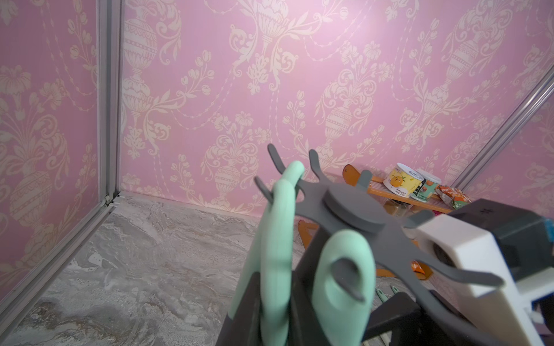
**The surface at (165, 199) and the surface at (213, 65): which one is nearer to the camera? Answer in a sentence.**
The surface at (213, 65) is nearer the lens.

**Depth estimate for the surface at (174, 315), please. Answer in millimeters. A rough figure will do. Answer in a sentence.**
Its depth is about 373 millimetres.

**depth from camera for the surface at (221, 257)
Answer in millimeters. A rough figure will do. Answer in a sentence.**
The surface at (221, 257) sits about 516 millimetres away.

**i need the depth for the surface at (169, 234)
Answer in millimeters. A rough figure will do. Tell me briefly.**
514 millimetres or so.

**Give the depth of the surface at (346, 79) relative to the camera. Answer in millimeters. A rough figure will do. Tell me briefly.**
Depth: 553 millimetres.

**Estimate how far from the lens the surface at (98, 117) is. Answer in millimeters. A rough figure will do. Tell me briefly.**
Depth: 474 millimetres.

